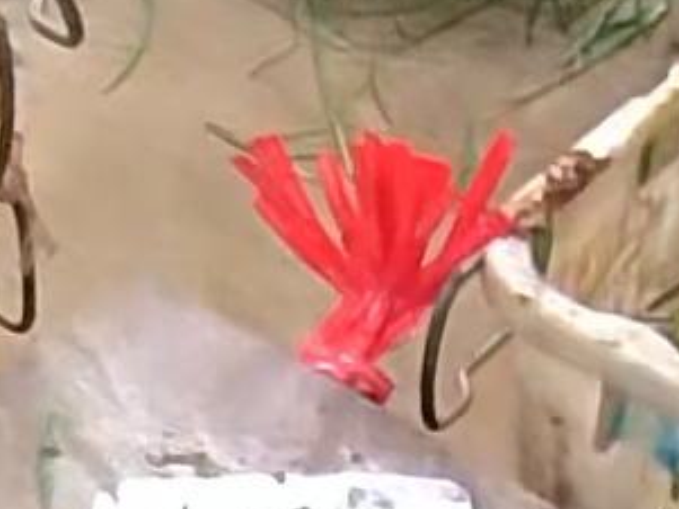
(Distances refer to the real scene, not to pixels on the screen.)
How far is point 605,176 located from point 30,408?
0.356 meters

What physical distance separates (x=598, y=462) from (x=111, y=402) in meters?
0.264

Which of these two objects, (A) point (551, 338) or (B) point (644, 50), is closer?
(A) point (551, 338)

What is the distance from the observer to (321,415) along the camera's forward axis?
2.369 feet

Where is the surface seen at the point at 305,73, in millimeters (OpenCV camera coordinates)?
(-39, -206, 1592)

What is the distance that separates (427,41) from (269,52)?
0.184 m

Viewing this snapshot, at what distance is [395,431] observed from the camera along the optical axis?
0.718 m

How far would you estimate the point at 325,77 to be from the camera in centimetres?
158.3

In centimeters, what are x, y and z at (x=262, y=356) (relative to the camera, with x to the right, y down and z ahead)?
(-4.1, 5.5, 75.1)

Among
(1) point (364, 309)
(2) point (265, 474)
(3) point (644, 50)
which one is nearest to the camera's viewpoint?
(2) point (265, 474)

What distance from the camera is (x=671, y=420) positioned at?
70.8cm

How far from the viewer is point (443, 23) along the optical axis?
1.679m

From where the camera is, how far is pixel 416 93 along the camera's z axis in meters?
1.558

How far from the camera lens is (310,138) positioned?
4.755 feet

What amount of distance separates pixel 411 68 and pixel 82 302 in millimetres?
506

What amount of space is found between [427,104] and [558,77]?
0.158m

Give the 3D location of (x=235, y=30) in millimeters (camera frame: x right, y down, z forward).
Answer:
(-123, -266, 1653)

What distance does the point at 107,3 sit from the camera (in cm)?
163.7

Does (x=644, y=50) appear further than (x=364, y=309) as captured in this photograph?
Yes

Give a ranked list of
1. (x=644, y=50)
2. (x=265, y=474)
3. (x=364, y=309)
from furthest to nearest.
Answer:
1. (x=644, y=50)
2. (x=364, y=309)
3. (x=265, y=474)

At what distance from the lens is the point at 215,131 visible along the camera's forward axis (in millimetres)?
1471

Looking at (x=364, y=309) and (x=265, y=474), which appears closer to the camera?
(x=265, y=474)

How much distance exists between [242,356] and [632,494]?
8.73 inches
